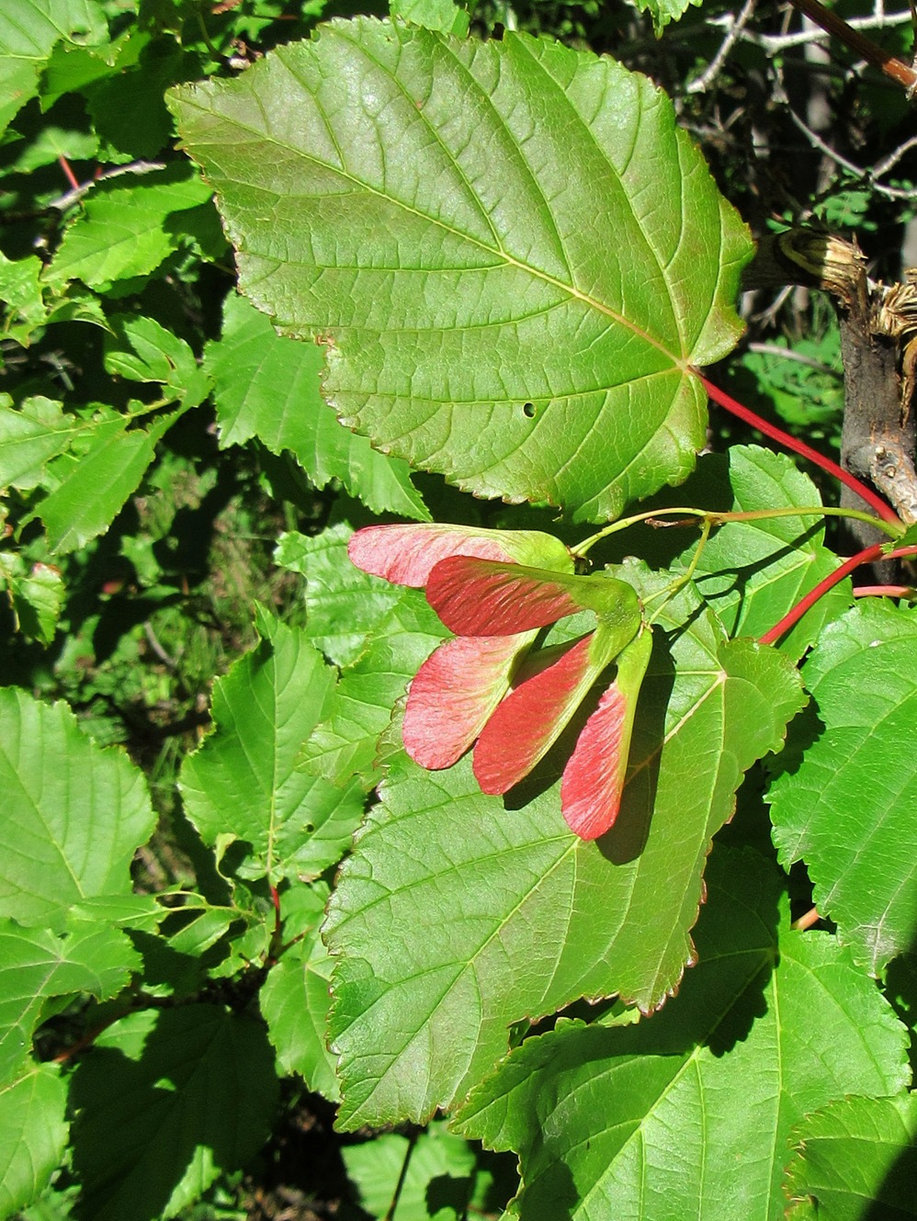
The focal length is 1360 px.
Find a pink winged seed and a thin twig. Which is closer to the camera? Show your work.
Pink winged seed: pixel (415, 549), depth ≈ 16.1 cm
Thin twig: pixel (104, 177), depth ≈ 24.1 cm
Compare the depths: 16.1 < 24.1
Answer: pink winged seed
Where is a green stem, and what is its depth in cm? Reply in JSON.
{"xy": [741, 516], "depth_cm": 17.0}
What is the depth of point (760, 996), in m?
0.184
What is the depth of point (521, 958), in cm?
16.2
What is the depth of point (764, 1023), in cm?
18.3
